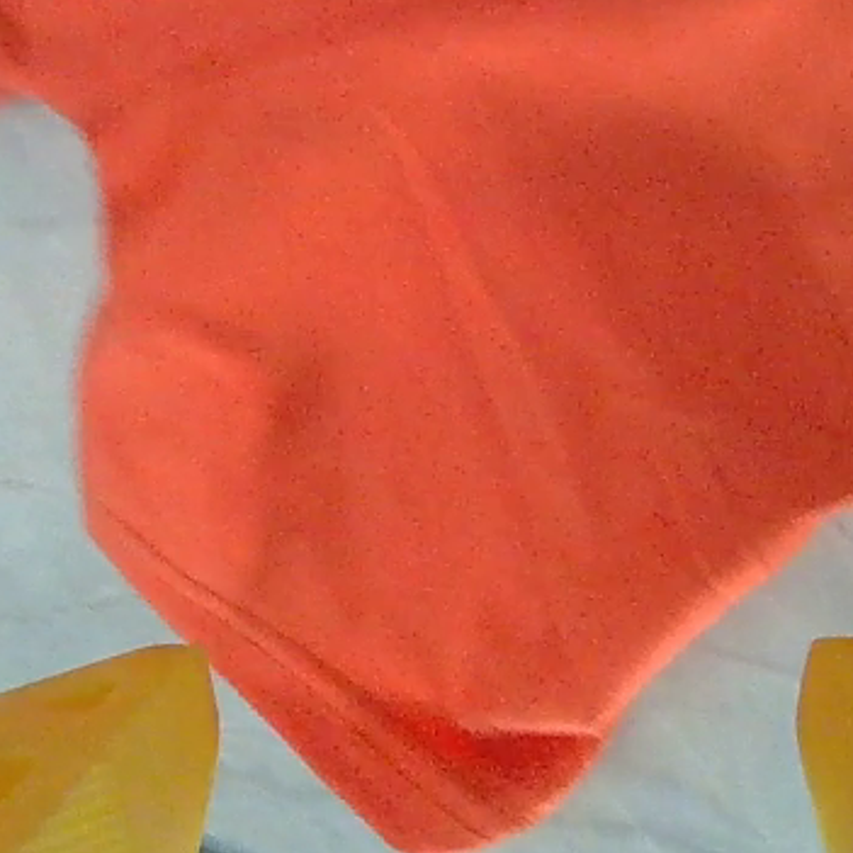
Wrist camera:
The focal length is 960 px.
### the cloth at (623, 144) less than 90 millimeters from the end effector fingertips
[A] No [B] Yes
[B] Yes

